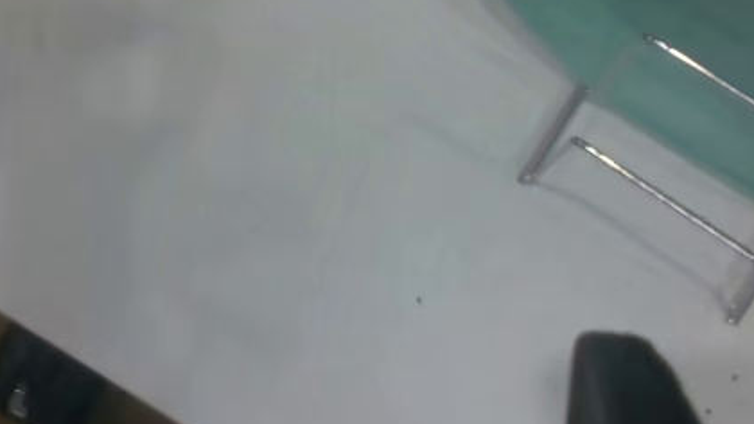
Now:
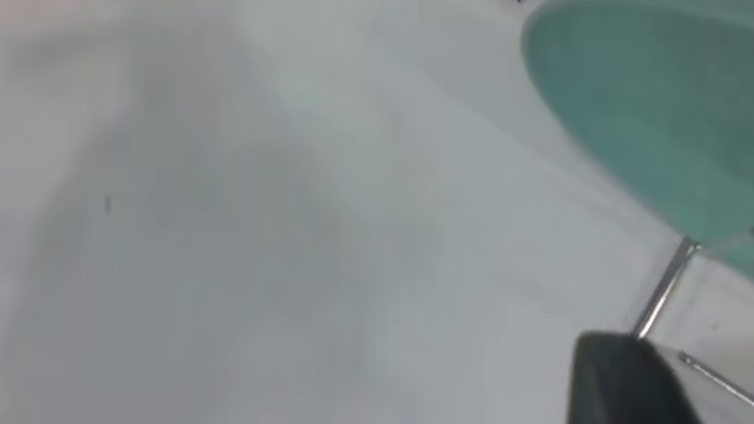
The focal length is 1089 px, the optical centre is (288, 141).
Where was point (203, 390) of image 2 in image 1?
[123, 219]
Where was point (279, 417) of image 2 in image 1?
[195, 244]
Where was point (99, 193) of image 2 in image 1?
[28, 33]
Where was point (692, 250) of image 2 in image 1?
[582, 97]
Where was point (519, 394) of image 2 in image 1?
[420, 224]
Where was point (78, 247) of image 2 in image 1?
[4, 84]
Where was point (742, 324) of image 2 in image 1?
[622, 163]
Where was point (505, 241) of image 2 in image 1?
[415, 87]
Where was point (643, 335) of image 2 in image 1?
[534, 172]
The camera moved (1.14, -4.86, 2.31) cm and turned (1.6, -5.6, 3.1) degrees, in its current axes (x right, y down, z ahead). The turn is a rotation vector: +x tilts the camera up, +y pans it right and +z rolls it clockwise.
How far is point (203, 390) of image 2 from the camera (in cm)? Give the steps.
Match in image 1: (123, 219)
Lens distortion: small
Without the rotation = (123, 219) rotated by (-1.6, 5.6, -3.1) degrees = (236, 255)
Disparity in y = 255 - 390 = -135 px
Pixels from centre = 255 - 141 = 114 px
Depth = (focal length · move down - pixels from centre · move ahead) / disparity = (1089 · (-4.86) - 114 · 2.31) / (-135) = (-5292.54 - 263.34) / (-135) = -5555.88 / (-135) = 41.2 cm
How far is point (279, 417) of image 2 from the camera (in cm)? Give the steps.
Match in image 1: (195, 244)
Lens distortion: small
Without the rotation = (195, 244) rotated by (-1.6, 5.6, -3.1) degrees = (308, 276)
Disparity in y = 276 - 417 = -141 px
Pixels from centre = 276 - 141 = 135 px
Depth = (focal length · move down - pixels from centre · move ahead) / disparity = (1089 · (-4.86) - 135 · 2.31) / (-141) = (-5292.54 - 311.85) / (-141) = -5604.39 / (-141) = 39.7 cm
